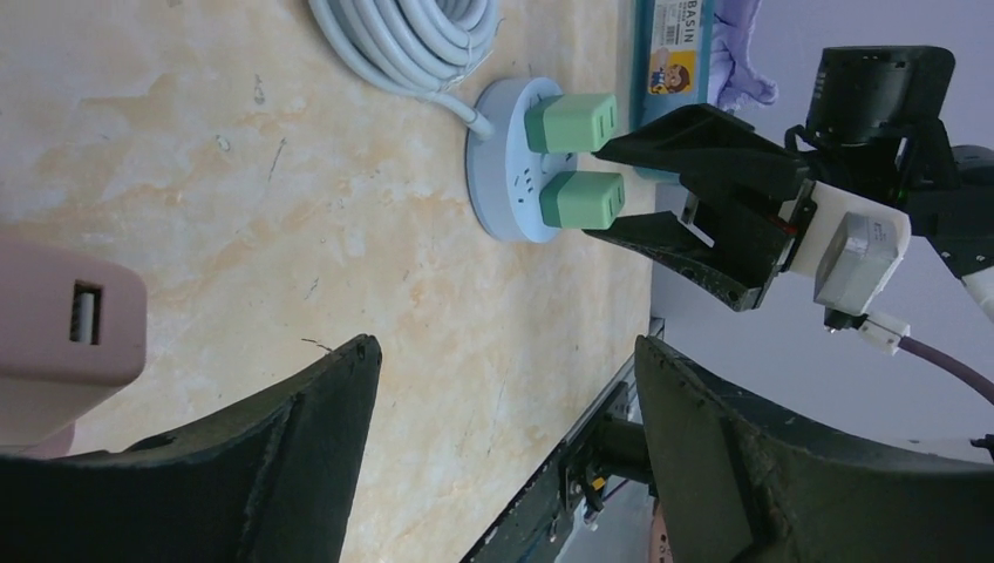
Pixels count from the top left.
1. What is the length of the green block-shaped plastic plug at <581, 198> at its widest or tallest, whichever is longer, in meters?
0.056 m
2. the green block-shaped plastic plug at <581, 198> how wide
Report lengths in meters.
0.039 m
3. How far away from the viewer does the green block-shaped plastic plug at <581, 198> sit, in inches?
12.9 in
